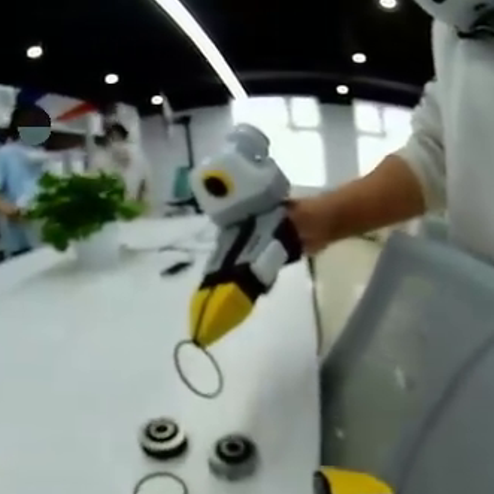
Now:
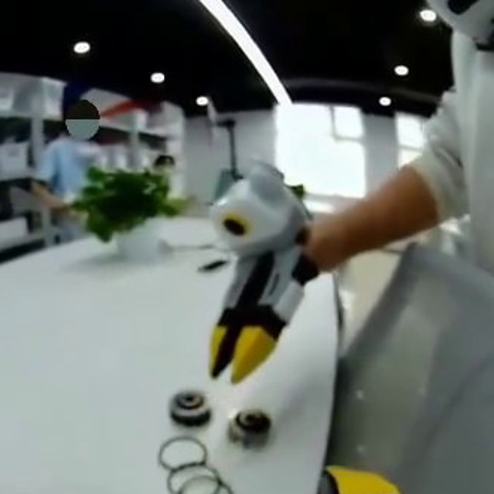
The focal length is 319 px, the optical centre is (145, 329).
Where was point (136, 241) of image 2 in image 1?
[95, 247]
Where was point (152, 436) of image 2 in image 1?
[124, 473]
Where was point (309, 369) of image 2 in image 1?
[292, 377]
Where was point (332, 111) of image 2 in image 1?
[288, 102]
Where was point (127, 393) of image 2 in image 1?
[92, 423]
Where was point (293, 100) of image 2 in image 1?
[248, 94]
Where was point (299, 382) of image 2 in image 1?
[281, 394]
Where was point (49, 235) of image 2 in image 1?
[8, 246]
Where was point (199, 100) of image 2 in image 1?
[154, 99]
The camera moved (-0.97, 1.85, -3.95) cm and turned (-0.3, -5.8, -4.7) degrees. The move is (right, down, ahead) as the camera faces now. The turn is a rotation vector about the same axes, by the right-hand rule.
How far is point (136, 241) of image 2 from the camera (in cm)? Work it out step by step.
In image 1: (95, 247)
Lens distortion: small
Corrected for the turn = (95, 247) rotated by (0.3, 5.8, 4.7) degrees = (134, 244)
Parallax in y = 244 - 241 = 3 px, too small to triangulate
Depth by eye: about 95.3 cm
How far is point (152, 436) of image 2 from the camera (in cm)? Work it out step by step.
In image 1: (124, 473)
Lens distortion: too large to triangulate
Depth by eye: about 29.2 cm
